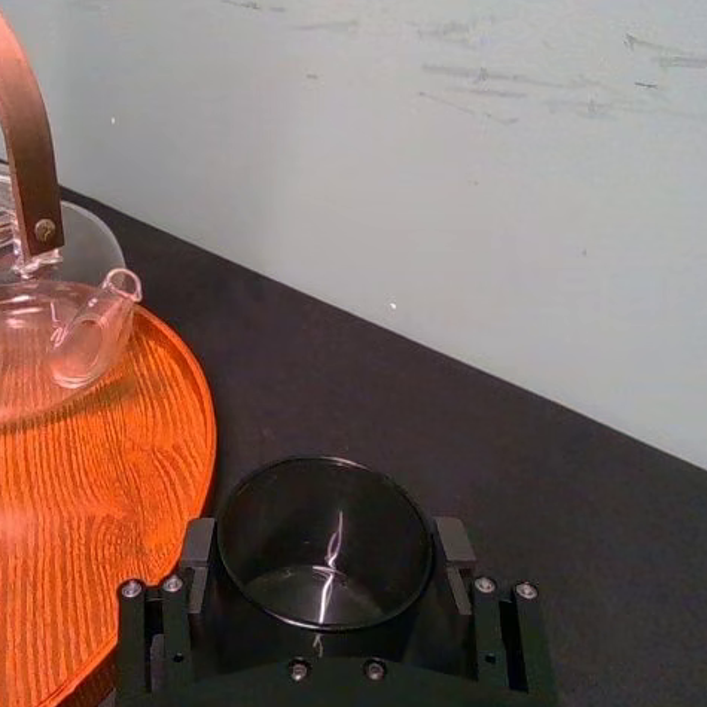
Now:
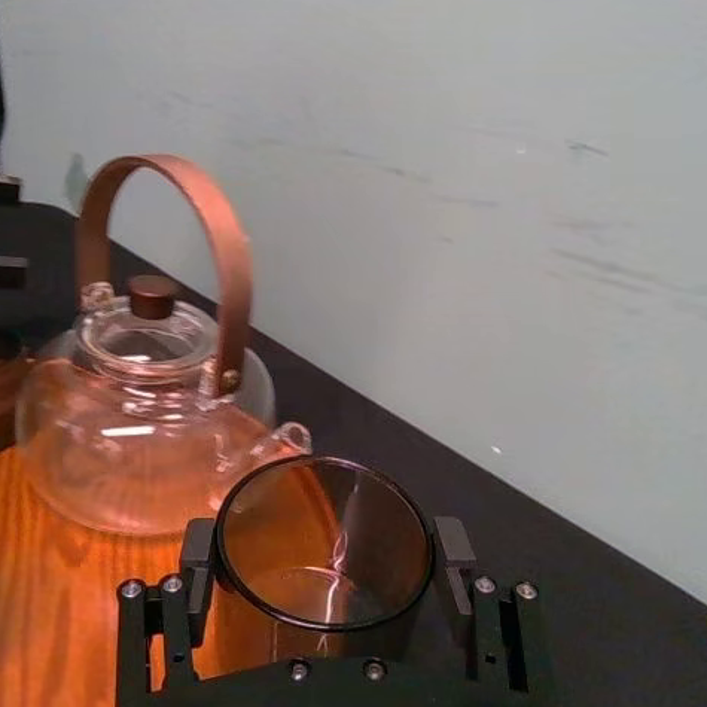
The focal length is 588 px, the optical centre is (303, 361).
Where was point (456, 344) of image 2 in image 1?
[338, 197]
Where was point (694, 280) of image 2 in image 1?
[567, 73]
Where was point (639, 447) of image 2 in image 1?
[529, 275]
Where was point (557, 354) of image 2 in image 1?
[439, 188]
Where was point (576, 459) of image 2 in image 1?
[470, 300]
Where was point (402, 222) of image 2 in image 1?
[265, 65]
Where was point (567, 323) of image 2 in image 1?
[445, 150]
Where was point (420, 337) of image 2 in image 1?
[301, 196]
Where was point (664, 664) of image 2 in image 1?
[559, 485]
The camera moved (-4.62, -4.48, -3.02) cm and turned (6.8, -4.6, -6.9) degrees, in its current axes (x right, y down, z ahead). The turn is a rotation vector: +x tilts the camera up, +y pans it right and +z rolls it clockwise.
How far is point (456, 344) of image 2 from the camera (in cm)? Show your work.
In image 1: (338, 197)
Lens distortion: small
With the camera's turn undone = (338, 197) rotated by (-6.8, 4.6, 6.9) degrees = (399, 277)
Shift in y = 277 - 344 = -67 px
Pixels from centre = 277 - 361 = -84 px
Depth = (focal length × move down - pixels from centre × move ahead) / shift = (588 × (-4.48) - (-84) × (-3.02)) / (-67) = (-2634.24 - 253.68) / (-67) = -2887.92 / (-67) = 43.1 cm
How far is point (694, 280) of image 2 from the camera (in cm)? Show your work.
In image 1: (567, 73)
Lens distortion: small
With the camera's turn undone = (567, 73) rotated by (-6.8, 4.6, 6.9) degrees = (641, 181)
Shift in y = 181 - 280 = -99 px
Pixels from centre = 181 - 361 = -180 px
Depth = (focal length × move down - pixels from centre × move ahead) / shift = (588 × (-4.48) - (-180) × (-3.02)) / (-99) = (-2634.24 - 543.6) / (-99) = -3177.84 / (-99) = 32.1 cm
